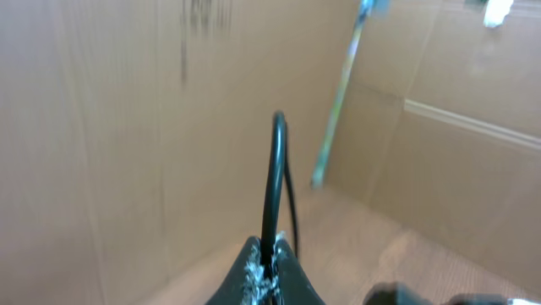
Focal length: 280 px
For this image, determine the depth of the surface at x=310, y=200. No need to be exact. 113 cm
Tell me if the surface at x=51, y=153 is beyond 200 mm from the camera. yes
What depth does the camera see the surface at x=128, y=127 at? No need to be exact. 47 cm
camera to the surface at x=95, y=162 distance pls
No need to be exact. 45 cm
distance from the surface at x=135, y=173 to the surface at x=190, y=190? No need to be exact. 15 cm
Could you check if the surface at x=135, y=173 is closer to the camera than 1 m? yes
